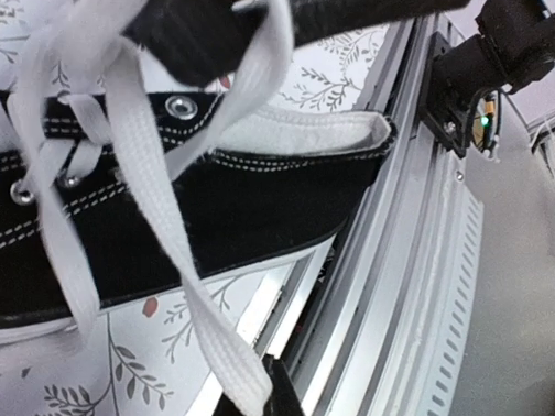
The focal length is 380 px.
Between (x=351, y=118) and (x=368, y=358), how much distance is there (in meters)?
0.132

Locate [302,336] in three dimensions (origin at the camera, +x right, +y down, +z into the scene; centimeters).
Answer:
(1.3, 6.4, 18.1)

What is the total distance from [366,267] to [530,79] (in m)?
0.250

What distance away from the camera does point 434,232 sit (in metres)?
0.269

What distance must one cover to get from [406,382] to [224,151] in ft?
0.581

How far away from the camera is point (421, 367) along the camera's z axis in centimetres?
21.8

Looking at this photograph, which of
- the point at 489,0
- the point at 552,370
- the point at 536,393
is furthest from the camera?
the point at 552,370

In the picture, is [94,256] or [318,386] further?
[318,386]

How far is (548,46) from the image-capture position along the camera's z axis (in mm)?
249

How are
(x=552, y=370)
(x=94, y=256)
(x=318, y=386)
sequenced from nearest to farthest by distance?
(x=94, y=256) → (x=318, y=386) → (x=552, y=370)

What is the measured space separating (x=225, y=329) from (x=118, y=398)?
0.262 feet

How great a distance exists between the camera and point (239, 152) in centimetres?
14.3

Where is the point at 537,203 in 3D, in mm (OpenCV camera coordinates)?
(390, -1, 471)

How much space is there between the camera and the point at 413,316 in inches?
8.97

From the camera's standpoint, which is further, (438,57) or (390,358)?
(438,57)

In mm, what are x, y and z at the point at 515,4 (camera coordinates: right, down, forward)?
(219, -178, 258)

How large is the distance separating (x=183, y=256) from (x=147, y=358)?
8.4cm

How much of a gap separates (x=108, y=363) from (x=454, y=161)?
321mm

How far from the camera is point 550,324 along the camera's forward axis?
1.255 ft

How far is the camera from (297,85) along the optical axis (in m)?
0.236

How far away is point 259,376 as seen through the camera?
0.254ft

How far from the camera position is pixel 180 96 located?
11.0 centimetres

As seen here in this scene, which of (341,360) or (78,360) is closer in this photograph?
(78,360)
